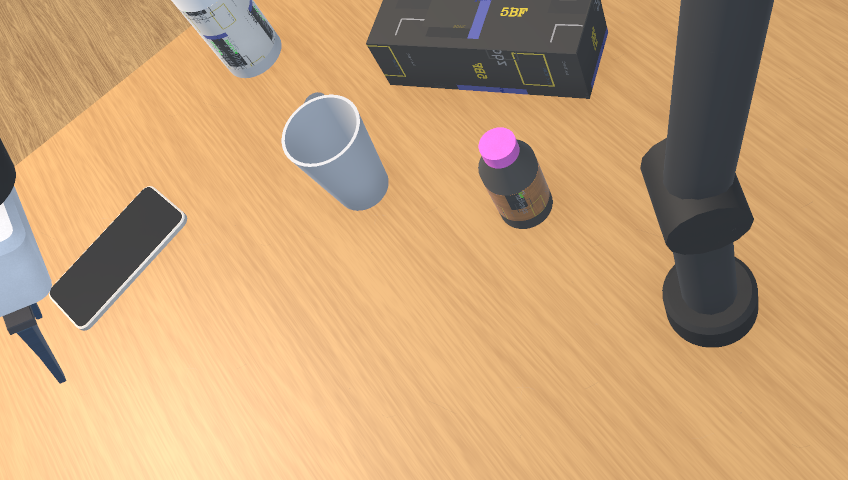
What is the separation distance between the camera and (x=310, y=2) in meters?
1.003

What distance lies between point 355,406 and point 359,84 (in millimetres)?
339

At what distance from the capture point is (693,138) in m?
0.474

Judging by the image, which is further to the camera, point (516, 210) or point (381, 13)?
point (381, 13)

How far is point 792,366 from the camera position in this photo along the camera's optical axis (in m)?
0.665

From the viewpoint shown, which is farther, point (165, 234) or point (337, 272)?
point (165, 234)

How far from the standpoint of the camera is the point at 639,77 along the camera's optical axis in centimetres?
82.0

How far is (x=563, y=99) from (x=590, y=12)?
0.084m

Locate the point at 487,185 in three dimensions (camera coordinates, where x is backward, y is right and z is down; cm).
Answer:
(-73.7, 5.1, -4.4)

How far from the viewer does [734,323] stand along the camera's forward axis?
659 millimetres

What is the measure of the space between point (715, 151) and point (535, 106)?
374 mm

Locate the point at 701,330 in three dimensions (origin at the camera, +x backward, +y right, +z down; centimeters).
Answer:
(-66.5, 20.2, 6.6)

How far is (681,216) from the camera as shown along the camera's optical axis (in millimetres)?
524

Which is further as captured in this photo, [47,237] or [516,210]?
[47,237]

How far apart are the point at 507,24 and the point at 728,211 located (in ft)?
1.157

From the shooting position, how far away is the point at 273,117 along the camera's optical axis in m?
0.943

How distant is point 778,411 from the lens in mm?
654

